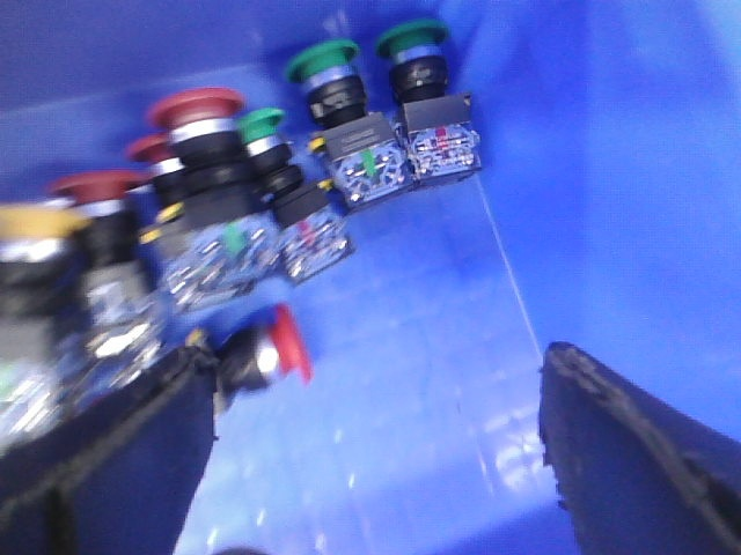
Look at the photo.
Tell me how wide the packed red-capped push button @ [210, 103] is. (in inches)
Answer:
Approx. 0.5 in.
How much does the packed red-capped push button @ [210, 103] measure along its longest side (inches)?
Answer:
Approx. 1.4 in.
